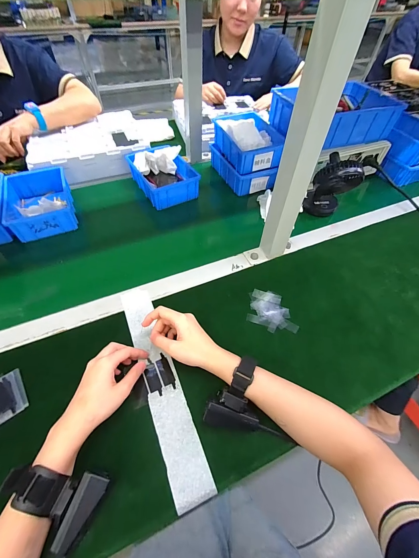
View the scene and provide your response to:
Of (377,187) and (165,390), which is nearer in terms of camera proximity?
(165,390)

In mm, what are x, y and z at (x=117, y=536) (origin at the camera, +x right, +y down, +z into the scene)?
(-101, 284, 276)

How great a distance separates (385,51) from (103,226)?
5.933 ft

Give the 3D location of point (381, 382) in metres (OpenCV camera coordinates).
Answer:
(0.260, 0.156, 0.380)

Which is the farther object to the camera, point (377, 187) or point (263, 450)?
point (377, 187)

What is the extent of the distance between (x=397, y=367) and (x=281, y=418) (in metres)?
0.223

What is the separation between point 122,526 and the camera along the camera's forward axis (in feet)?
0.922

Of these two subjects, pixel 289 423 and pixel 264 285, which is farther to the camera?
pixel 264 285

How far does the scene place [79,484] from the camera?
0.897 ft

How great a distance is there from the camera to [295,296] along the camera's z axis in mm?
480

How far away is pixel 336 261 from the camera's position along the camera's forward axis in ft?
1.741

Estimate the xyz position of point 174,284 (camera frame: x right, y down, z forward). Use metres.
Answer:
(-0.068, 0.010, 0.485)

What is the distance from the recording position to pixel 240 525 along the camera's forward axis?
428mm

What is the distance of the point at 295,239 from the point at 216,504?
520mm

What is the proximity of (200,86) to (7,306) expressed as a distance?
714 millimetres

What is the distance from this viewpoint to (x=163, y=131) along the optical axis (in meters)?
0.847

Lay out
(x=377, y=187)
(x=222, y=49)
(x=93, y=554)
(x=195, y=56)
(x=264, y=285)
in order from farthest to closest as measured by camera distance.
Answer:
(x=222, y=49)
(x=377, y=187)
(x=195, y=56)
(x=264, y=285)
(x=93, y=554)

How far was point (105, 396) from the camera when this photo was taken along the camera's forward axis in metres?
0.315

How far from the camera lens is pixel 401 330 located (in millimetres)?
436

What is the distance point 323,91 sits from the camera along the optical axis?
30.5cm

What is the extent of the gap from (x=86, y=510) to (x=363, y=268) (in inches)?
22.67

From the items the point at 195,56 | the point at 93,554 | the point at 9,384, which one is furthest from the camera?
the point at 195,56

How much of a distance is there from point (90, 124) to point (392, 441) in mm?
1527
